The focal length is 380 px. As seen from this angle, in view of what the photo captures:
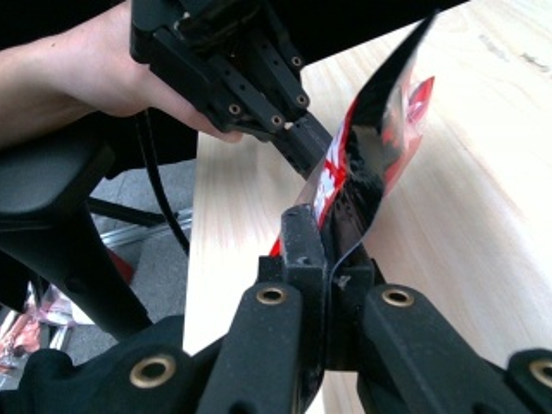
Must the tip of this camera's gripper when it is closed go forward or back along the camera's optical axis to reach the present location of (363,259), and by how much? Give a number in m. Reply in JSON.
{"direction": "back", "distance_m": 0.026}

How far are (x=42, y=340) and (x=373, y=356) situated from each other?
131.9 cm

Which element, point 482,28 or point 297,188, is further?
point 482,28

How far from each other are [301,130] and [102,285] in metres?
0.29

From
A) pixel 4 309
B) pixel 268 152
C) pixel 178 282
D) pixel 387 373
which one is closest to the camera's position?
pixel 387 373

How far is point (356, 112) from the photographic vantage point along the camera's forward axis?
8.9 cm

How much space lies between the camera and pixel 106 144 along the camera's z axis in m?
0.28

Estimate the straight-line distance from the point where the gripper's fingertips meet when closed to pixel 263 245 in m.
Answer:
0.12

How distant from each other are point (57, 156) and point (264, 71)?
0.17m

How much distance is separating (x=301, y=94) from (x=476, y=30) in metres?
0.21

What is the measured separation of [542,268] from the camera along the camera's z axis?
169 mm

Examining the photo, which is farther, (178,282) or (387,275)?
(178,282)

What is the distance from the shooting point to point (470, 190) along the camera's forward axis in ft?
0.69

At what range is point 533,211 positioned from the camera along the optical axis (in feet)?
0.62

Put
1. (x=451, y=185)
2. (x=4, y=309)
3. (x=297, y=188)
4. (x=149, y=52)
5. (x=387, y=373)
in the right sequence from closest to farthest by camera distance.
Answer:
1. (x=387, y=373)
2. (x=149, y=52)
3. (x=451, y=185)
4. (x=297, y=188)
5. (x=4, y=309)

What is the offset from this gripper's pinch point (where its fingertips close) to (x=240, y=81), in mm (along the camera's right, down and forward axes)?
(-26, -71, 75)

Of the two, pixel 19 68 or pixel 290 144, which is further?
pixel 19 68

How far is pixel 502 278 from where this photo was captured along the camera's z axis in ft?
0.57

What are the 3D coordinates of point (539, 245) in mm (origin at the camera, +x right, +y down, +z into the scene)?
(125, 18, 177)

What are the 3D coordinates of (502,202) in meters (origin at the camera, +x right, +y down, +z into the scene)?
(0.120, -0.002, 0.198)

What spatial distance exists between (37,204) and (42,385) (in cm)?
12.9

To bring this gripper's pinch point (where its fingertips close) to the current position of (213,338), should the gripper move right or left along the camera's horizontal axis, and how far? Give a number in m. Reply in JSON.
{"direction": "left", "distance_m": 0.043}

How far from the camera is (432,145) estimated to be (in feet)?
0.79

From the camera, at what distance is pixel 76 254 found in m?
0.35

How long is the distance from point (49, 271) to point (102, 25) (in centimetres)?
24.9

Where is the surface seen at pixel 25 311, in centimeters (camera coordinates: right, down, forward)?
(-76.5, 31.9, 113.0)

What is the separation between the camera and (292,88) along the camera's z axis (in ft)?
0.65
